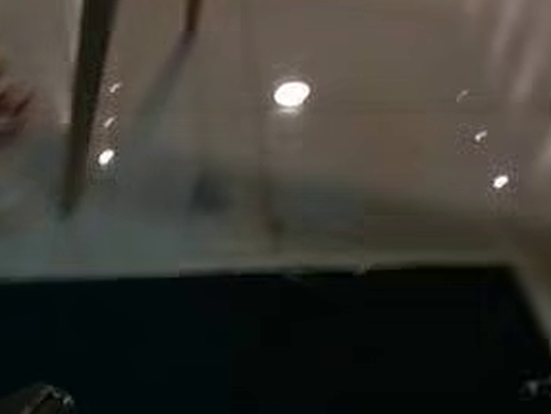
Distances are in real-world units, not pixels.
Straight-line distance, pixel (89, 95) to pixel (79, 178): 14 centimeters.
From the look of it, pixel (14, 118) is 135 centimeters from the camera.
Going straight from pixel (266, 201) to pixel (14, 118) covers 46 centimeters.
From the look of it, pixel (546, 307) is 112 centimeters from the camera.
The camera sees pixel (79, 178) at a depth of 117 centimeters.
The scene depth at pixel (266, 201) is 125 centimeters.
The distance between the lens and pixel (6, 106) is 136 centimeters.
